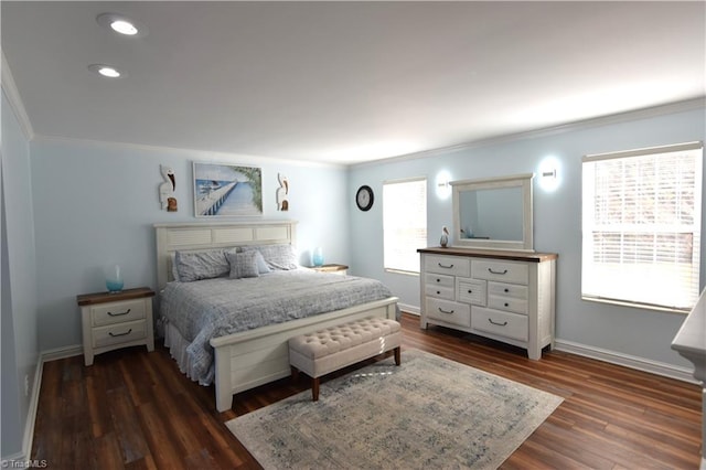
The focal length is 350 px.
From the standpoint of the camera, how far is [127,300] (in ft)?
12.5

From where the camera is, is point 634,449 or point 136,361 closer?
point 634,449

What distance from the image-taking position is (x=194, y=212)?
15.2 feet

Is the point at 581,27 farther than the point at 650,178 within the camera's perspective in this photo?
No

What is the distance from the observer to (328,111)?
307cm

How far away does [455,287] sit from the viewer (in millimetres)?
4223

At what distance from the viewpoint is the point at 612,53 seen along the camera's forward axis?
6.67 ft

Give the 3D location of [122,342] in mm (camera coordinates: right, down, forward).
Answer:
(-2464, 1152, 3799)

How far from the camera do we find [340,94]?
104 inches

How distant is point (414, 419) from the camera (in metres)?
2.53

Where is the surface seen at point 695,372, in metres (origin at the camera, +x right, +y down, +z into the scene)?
(0.76, 0.31, 0.79)

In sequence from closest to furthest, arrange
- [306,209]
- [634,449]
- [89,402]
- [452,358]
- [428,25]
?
1. [428,25]
2. [634,449]
3. [89,402]
4. [452,358]
5. [306,209]

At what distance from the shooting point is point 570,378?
3.13m

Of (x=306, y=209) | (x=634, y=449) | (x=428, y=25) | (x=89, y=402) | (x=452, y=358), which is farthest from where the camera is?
(x=306, y=209)

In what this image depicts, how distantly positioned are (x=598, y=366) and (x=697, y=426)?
3.29 ft

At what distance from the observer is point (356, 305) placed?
11.9 feet

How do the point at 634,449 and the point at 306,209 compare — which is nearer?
the point at 634,449

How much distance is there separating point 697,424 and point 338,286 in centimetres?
288

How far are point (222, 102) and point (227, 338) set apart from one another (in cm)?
182

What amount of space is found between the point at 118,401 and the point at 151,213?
2.27 meters

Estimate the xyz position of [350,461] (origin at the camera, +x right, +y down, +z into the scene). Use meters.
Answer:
(-0.02, 1.35, 2.11)

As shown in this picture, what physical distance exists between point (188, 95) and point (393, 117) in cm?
171

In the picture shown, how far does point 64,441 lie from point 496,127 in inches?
174
